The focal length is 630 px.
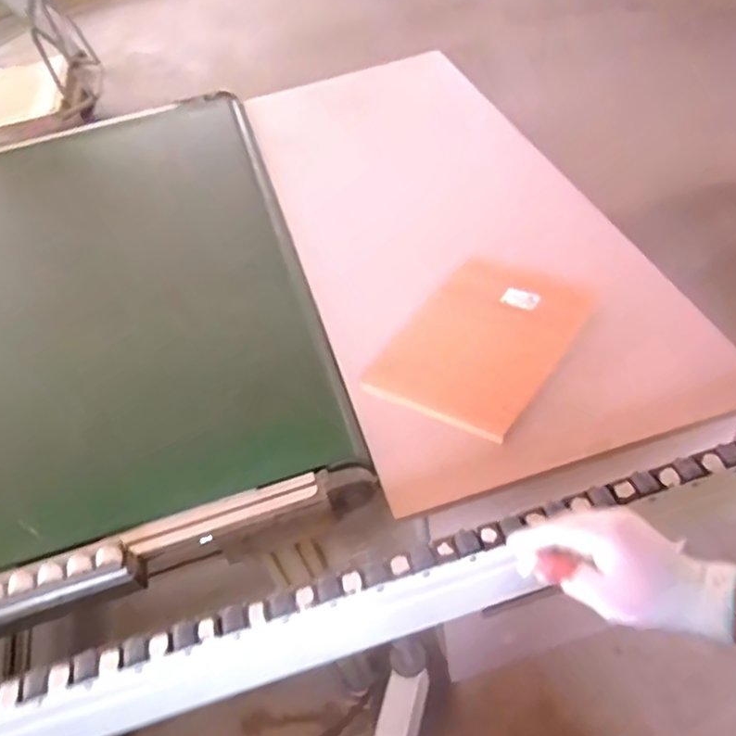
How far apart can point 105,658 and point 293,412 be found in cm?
49.5

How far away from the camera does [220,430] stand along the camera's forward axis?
3.215 feet

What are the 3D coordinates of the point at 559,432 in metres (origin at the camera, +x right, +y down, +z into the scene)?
(0.284, 0.098, 0.927)

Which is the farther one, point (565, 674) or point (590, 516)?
point (565, 674)

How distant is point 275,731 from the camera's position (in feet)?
4.48

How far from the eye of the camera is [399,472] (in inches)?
35.75

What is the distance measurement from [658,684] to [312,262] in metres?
1.21

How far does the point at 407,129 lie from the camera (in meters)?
1.61

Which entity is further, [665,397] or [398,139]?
[398,139]

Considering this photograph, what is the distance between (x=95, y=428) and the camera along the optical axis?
93.1 cm

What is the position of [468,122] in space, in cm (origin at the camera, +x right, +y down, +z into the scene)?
(22.9, -54.8, 150.3)

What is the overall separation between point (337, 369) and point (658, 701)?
108.5 cm

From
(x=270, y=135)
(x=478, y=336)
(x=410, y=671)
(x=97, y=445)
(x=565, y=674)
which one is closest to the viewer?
(x=410, y=671)

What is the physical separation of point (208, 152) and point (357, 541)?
108.2 centimetres

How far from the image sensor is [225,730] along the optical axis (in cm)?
136.8

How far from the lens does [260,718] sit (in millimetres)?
1380

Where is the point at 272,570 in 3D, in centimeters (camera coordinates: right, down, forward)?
(-14.4, 30.9, 93.7)

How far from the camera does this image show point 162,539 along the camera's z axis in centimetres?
83.9

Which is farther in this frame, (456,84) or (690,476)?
(456,84)

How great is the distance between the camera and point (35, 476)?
893mm

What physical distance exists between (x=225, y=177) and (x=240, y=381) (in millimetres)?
712

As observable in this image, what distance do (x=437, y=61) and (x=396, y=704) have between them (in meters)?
1.77

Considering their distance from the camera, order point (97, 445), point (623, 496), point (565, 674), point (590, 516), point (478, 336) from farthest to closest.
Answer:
point (565, 674)
point (478, 336)
point (97, 445)
point (623, 496)
point (590, 516)
